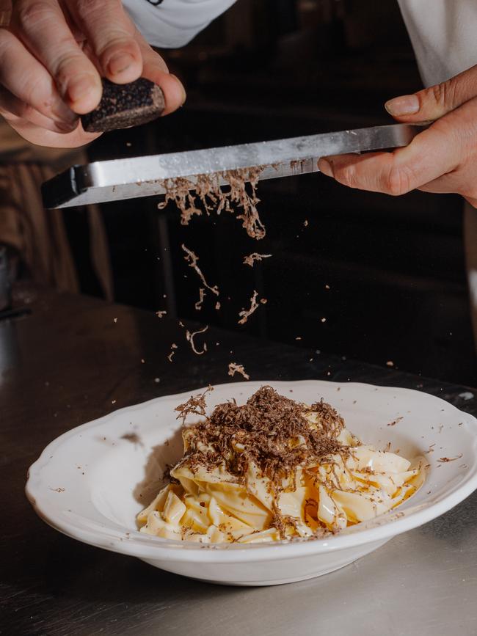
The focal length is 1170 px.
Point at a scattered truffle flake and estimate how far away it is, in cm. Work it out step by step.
Position in the image: (196, 267)
Edge pixels: (181, 245), (216, 295)
Apparent span = sqrt((216 - 181)^2 + (295 - 245)^2) = 61 px
True span: about 3.7 cm
Distance = focal length * true span / apparent span = 1170 * 3.7 / 61 = 71.0 cm
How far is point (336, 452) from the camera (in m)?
0.621
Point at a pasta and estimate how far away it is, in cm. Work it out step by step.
Position in the image: (274, 474)
Edge pixels: (137, 516), (423, 463)
Apparent span = sqrt((423 - 137)^2 + (516 - 463)^2) = 291 px
True span: about 15.4 cm
Distance = focal length * true span / apparent span = 1170 * 15.4 / 291 = 61.9 cm
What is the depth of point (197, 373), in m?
0.886
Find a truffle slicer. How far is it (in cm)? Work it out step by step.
Position in the image: (212, 162)
Edge pixels: (42, 191), (423, 127)
Apparent span = sqrt((423 - 42)^2 + (191 - 127)^2) = 386 px
True span: about 19.1 cm
Distance = focal length * true span / apparent span = 1170 * 19.1 / 386 = 57.9 cm
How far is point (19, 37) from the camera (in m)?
0.645
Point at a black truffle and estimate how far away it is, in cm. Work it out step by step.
Position in the image: (125, 106)
Edge pixels: (81, 122), (161, 92)
Apparent span = sqrt((161 - 81)^2 + (122 - 92)^2) = 85 px
True span: about 4.2 cm
Distance = focal length * true span / apparent span = 1170 * 4.2 / 85 = 57.8 cm
